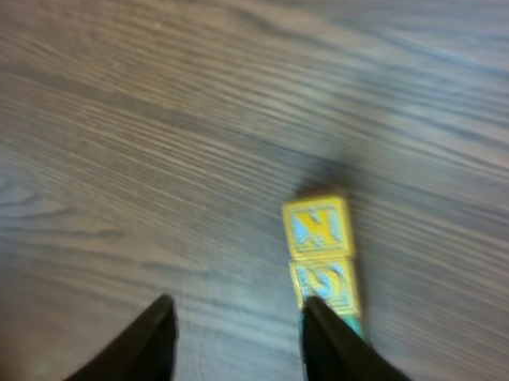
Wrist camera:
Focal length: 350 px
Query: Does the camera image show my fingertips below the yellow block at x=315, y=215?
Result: Yes.
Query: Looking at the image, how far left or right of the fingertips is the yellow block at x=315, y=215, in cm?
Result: Roughly 3.8 centimeters to the right.
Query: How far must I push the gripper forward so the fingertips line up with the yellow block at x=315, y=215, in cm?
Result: 7.9 centimeters forward.
